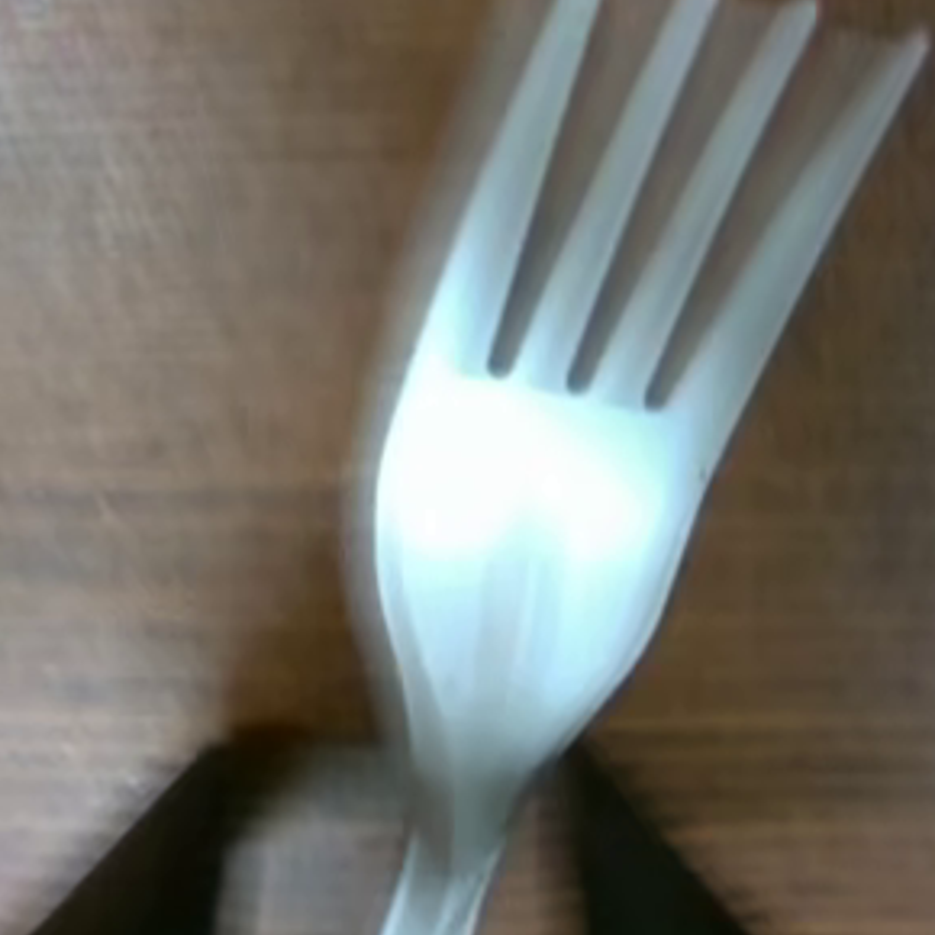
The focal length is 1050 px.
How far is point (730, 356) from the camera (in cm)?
9.1
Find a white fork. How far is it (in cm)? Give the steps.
Location: (520, 517)
Opposite edges: (396, 402), (685, 537)
Apparent size = √((685 − 396)² + (537 − 402)²) = 319 px
True size ≈ 2.9 cm
Depth = focal length × true size / apparent size = 1050 × 2.9 / 319 = 9.5 cm
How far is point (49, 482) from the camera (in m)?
0.10
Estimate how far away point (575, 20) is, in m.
0.09
